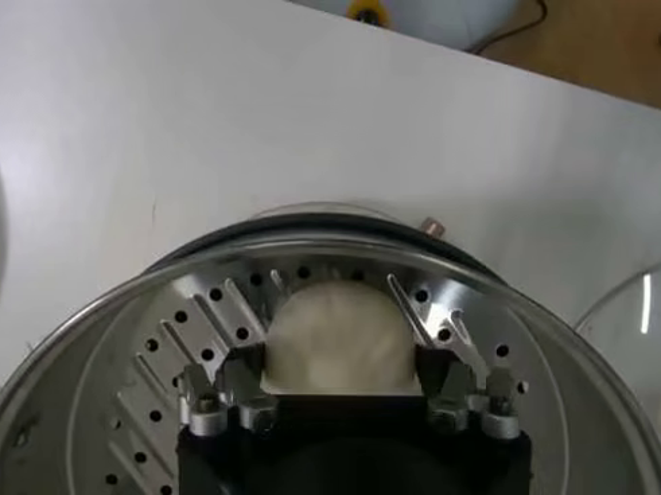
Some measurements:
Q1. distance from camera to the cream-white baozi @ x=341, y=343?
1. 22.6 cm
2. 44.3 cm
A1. 1

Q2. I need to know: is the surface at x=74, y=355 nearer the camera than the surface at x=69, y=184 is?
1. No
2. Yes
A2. 2

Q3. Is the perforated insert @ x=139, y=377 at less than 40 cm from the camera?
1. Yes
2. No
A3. 1

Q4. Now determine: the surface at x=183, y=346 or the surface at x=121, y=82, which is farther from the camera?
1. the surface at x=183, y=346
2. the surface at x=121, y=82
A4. 2

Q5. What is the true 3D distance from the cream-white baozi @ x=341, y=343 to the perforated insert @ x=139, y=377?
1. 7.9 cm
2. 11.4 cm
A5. 2

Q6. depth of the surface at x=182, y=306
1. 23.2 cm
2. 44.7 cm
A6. 1

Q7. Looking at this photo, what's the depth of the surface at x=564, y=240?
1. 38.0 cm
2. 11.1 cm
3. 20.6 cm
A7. 1

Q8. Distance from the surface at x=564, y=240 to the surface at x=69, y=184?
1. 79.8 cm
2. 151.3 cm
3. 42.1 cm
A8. 3

